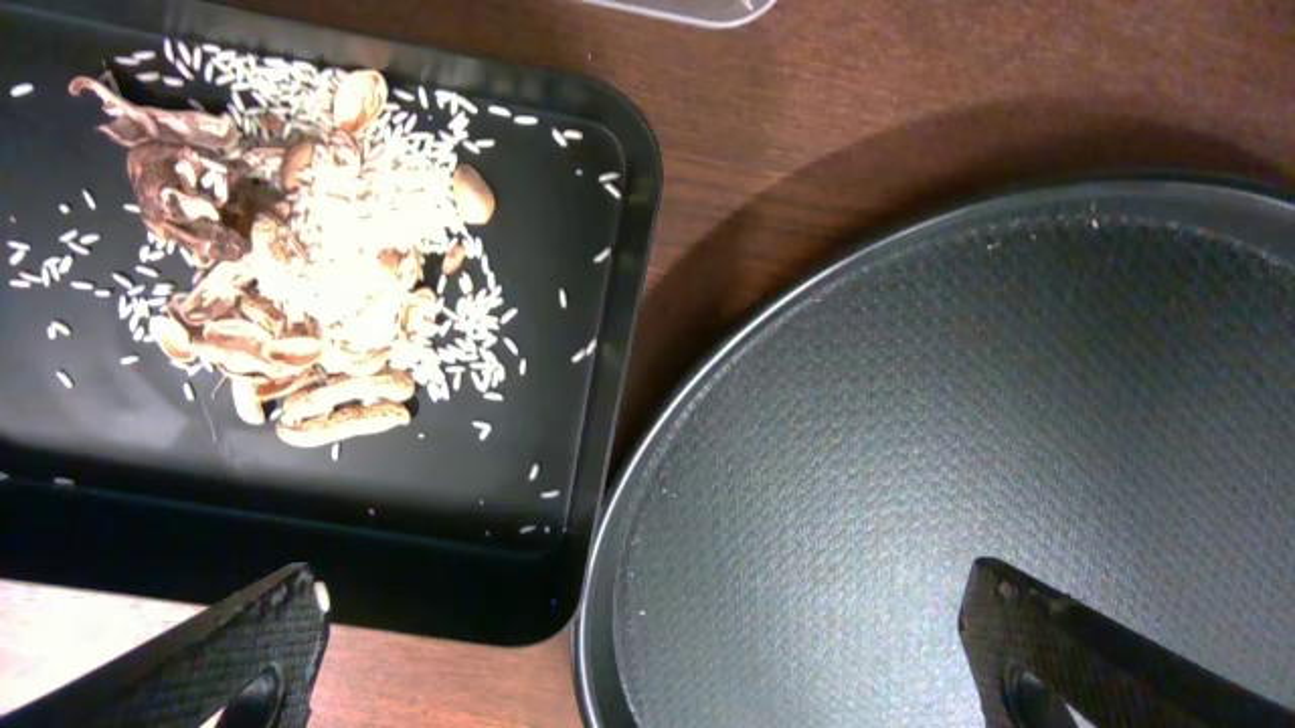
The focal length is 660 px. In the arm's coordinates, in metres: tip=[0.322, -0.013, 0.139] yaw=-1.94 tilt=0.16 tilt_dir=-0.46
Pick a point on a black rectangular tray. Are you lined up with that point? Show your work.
Black rectangular tray: pixel (164, 504)
Where the gripper would land: (640, 339)
Error right in the image ≈ -0.184 m
Error up in the image ≈ -0.066 m
Image right, in the arm's axes = (cos(yaw), sin(yaw)) = (cos(-1.94), sin(-1.94)) = (-0.361, -0.933)
Image up, in the arm's axes = (-sin(yaw), cos(yaw)) = (0.933, -0.361)
Move = error right · image right + error up · image up = -0.184 · (-0.361, -0.933) + (-0.066) · (0.933, -0.361) = (0.005, 0.195) m
Goal = tip + move = (0.322, -0.013) + (0.005, 0.195) = (0.327, 0.182) m
Distance to move = √(0.005² + 0.195²) = 0.195 m
Lined up (within 0.02 m)? 0.195 ≥ 0.02, so no
